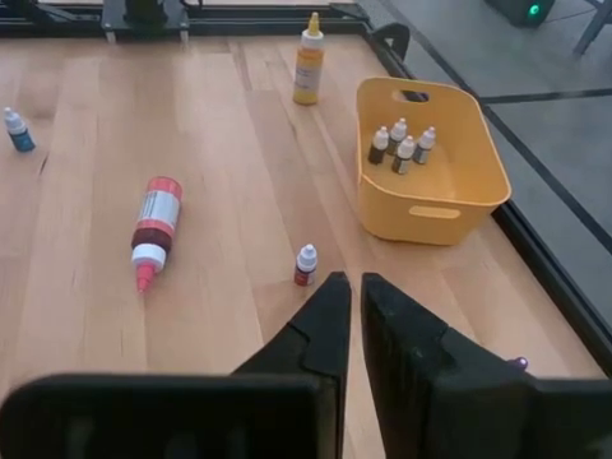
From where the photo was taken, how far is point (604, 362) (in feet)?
1.203

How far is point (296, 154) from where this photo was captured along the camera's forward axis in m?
0.513

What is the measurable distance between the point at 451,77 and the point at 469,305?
7.909 feet

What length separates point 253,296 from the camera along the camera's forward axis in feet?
1.234

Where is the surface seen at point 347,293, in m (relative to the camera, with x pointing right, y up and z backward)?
(0.009, -0.014, -0.092)

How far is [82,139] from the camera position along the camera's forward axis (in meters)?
0.489

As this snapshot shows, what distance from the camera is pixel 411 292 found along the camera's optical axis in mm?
398

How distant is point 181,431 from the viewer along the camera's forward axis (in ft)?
0.120

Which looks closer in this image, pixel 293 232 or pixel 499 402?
pixel 499 402

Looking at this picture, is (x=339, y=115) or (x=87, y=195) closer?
(x=87, y=195)

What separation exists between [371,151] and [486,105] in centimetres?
209.1

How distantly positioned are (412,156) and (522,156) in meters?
1.735

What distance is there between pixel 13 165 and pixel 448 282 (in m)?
0.476

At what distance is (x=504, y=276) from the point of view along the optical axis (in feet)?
1.396

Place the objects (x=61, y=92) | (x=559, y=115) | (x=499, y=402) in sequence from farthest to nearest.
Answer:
(x=559, y=115)
(x=61, y=92)
(x=499, y=402)

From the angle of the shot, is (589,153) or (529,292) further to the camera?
(589,153)

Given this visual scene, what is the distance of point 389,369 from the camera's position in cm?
8.2

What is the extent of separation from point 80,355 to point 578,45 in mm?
3739

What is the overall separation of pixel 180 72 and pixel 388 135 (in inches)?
12.88

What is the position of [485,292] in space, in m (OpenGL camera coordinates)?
(0.178, -0.063, -0.409)

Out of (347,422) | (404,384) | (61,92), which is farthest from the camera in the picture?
(61,92)

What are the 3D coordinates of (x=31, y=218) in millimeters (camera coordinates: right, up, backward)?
(-268, 11, -405)

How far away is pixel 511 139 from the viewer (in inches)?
81.81
